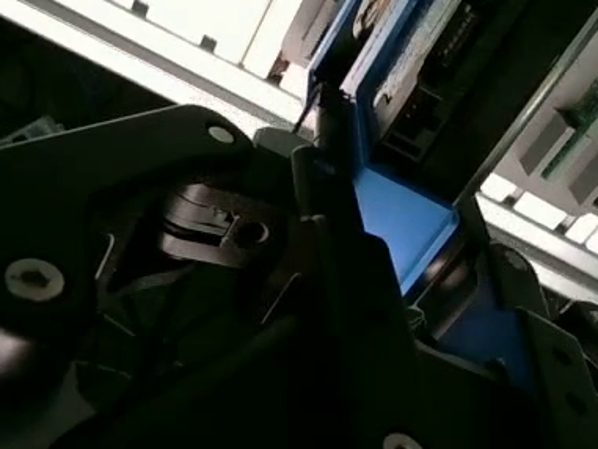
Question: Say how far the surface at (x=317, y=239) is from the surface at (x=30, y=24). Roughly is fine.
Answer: Approx. 0.30 meters

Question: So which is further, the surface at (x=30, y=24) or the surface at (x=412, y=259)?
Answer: The surface at (x=30, y=24)

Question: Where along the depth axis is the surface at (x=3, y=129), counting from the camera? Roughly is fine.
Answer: Approx. 1.26 meters

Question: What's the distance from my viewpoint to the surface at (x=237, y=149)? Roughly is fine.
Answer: Approx. 0.11 meters

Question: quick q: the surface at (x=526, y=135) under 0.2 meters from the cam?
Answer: No

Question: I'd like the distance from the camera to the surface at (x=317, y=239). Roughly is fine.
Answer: Approx. 0.09 meters

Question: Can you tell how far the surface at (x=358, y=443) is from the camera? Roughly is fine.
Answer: Approx. 0.06 meters

